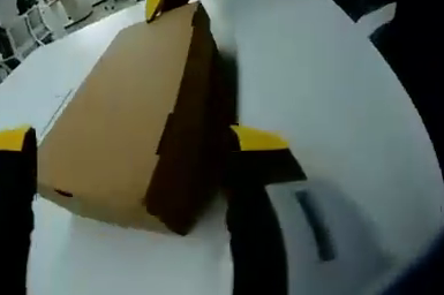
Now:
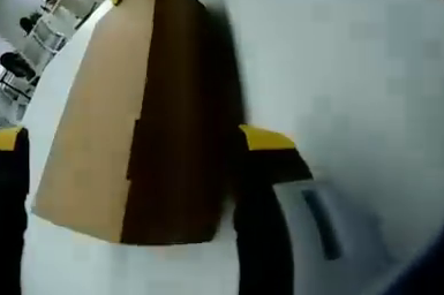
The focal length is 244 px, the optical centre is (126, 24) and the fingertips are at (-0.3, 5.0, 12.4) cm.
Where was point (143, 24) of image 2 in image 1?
[176, 47]
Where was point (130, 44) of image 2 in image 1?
[158, 60]
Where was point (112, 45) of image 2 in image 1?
[136, 56]
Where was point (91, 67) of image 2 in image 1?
[109, 68]
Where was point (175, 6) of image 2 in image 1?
[203, 41]
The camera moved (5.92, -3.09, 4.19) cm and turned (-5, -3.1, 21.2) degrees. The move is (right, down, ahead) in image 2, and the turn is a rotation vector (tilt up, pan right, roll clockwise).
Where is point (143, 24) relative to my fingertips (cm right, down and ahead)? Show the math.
Match in image 1: (176, 47)
Lens distortion: small
Corrected for the turn = (176, 47) rotated by (5, 3.1, -21.2) degrees = (191, 4)
Shift in x = 191 - 143 = 48 px
Pixels from centre = 191 - 126 = 65 px
Depth = (focal length · move right - pixels from centre · move ahead) / shift = (244 · 5.92 - 65 · 4.19) / 48 = (1444.48 - 272.35) / 48 = 1172.13 / 48 = 24.4 cm
Right of the camera = (x - centre x) · depth / focal length = (143 - 126) · 24.4 / 244 = 1.7 cm
Down from the camera = (y - centre y) · depth / focal length = (24 - 24) · 24.4 / 244 = 0.0 cm
From the fingertips = (right, down, depth) - fingertips = (1.7, 0.0, 24.4) - (-0.3, 5.0, 12.4) = (2.0, -5.0, 12.0) cm
Would the fingertips close on that exact spot? no
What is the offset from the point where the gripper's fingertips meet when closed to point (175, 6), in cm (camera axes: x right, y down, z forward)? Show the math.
Match in image 1: (203, 41)
Lens distortion: small
Corrected for the turn = (203, 41) rotated by (5, 3.1, -21.2) degrees = (215, -12)
Shift in x = 215 - 175 = 40 px
Pixels from centre = 215 - 126 = 89 px
Depth = (focal length · move right - pixels from centre · move ahead) / shift = (244 · 5.92 - 89 · 4.19) / 40 = (1444.48 - 372.91) / 40 = 1071.57 / 40 = 26.8 cm
Right of the camera ≈ 5.6 cm
Down from the camera ≈ -2.0 cm
From the fingertips = (right, down, depth) - fingertips = (5.6, -2.0, 26.8) - (-0.3, 5.0, 12.4) = (5.9, -7.0, 14.4) cm
Would the fingertips close on that exact spot? no
